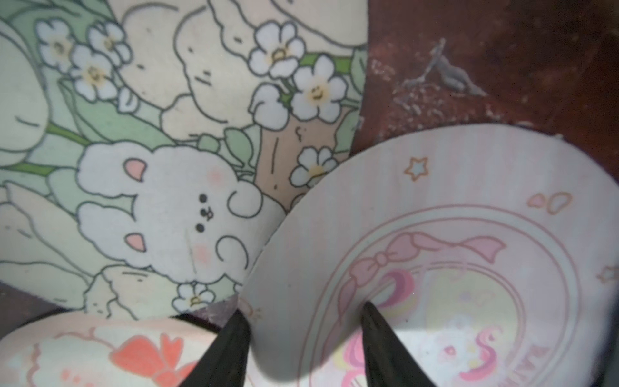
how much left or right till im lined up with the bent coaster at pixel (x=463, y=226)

Right 0.061 m

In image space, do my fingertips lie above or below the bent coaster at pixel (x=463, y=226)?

Below

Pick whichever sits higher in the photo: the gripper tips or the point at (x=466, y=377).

The gripper tips

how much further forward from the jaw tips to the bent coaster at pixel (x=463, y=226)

0.007 m

